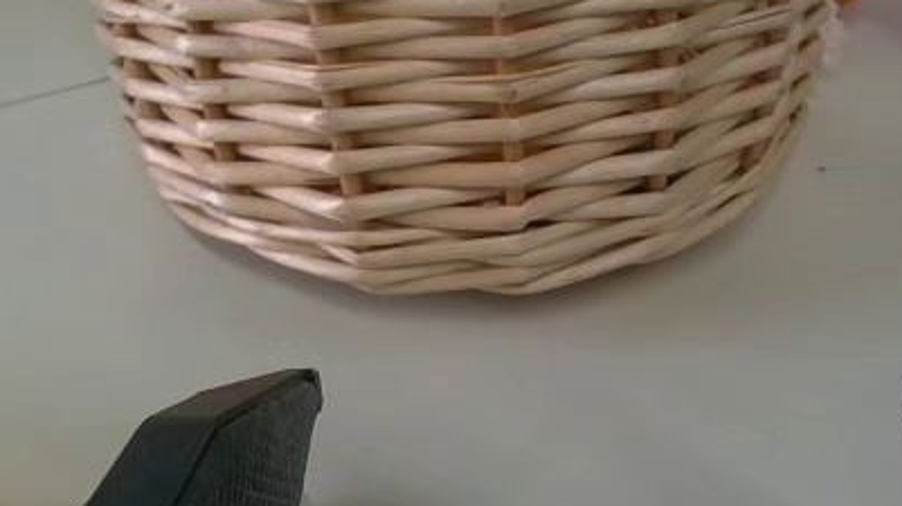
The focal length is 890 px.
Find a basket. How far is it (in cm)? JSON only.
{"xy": [471, 46], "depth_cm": 15.7}
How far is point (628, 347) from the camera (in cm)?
20.3
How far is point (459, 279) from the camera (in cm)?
19.1
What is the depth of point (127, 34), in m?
0.186
